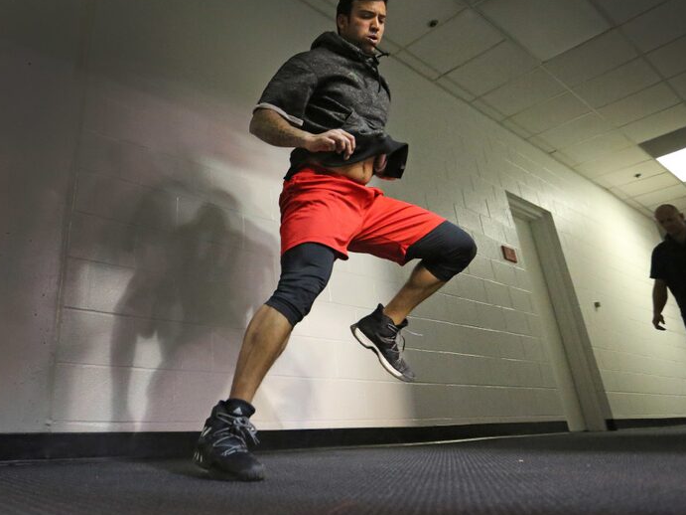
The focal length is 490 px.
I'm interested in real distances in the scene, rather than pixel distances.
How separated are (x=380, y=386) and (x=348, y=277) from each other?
1.92ft

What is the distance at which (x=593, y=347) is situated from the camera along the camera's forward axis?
4.30 metres

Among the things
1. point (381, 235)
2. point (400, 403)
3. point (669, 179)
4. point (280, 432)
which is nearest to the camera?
point (381, 235)

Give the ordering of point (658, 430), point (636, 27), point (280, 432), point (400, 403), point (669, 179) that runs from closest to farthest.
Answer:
point (280, 432)
point (400, 403)
point (658, 430)
point (636, 27)
point (669, 179)

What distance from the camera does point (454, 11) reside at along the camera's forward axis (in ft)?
11.3

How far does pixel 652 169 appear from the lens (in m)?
5.87

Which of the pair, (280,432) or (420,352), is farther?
(420,352)

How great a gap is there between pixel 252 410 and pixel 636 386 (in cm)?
480

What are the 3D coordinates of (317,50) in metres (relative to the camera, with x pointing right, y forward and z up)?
(-0.09, 1.61, 0.69)

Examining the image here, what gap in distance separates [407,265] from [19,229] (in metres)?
2.02

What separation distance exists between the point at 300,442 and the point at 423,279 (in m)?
0.93

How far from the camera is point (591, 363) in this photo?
13.9ft

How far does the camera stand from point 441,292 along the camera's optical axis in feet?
9.99

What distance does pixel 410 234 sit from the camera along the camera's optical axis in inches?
65.7

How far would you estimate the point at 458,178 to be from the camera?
3.78m

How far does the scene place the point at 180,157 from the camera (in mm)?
2245

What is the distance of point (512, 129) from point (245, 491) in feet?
15.7

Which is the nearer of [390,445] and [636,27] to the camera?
[390,445]

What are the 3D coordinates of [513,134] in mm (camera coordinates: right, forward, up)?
(1776, 4986, 1274)

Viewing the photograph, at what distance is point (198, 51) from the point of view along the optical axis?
8.26 feet

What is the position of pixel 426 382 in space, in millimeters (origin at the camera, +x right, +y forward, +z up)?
(467, 2715, -695)

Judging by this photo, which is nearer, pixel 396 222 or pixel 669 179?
pixel 396 222

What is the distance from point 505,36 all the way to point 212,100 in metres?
2.47
